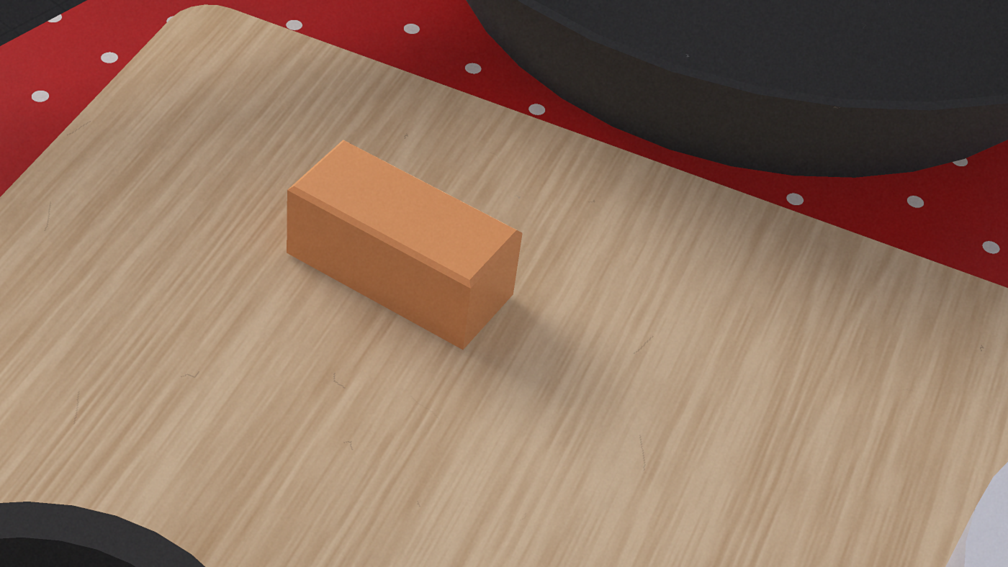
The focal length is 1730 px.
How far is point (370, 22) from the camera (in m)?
0.483
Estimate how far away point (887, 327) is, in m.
0.421
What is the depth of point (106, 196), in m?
0.425
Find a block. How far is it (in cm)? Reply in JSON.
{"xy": [402, 243], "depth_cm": 39.2}
